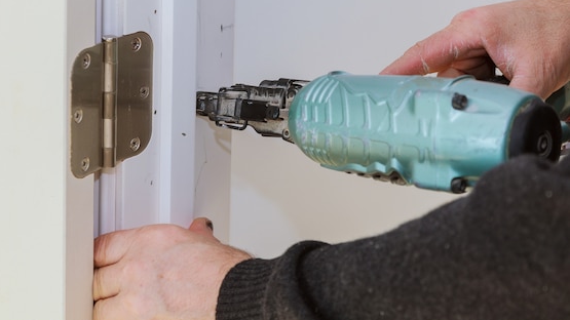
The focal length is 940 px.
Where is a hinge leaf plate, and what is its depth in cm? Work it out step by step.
Location: (112, 107)
Edges: (92, 172), (127, 35)
Size in pixels = √((127 − 92)² + (172 − 35)²) = 141 px
Real size ≈ 10.0 cm
Depth = focal length × real size / size in pixels = 940 × 10.0 / 141 = 66.7 cm
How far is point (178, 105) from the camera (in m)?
0.715
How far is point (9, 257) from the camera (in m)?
0.673
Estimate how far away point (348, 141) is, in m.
0.662
